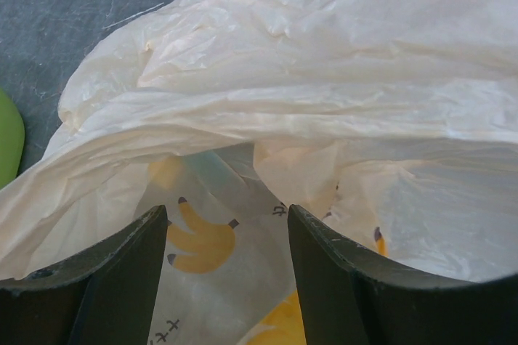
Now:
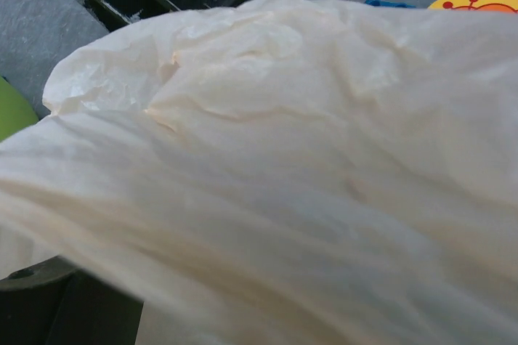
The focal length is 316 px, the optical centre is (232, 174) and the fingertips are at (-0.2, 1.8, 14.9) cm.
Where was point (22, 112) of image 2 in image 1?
[9, 109]
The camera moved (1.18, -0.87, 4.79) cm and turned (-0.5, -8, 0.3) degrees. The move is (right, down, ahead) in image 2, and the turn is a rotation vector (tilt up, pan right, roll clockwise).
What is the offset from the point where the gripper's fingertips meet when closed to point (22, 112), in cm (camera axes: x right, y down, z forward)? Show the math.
Match in image 1: (9, 109)
Lens distortion: small
Without the rotation = (9, 109) rotated by (0.5, 8, -0.3) degrees = (69, 113)
Parallax in x = 69 - 22 = 47 px
Pixels from centre = 69 - 232 = -163 px
Depth = (focal length * move right - pixels from centre * move ahead) / parallax = (316 * 1.18 - (-163) * 4.79) / 47 = (372.88 - (-780.77)) / 47 = 1153.65 / 47 = 24.5 cm
Right of the camera ~ -16.4 cm
Down from the camera ~ -4.9 cm
From the fingertips = (right, down, depth) - fingertips = (-16.4, -4.9, 24.5) - (-0.2, 1.8, 14.9) = (-16.2, -6.7, 9.6) cm
Between the fingers? no
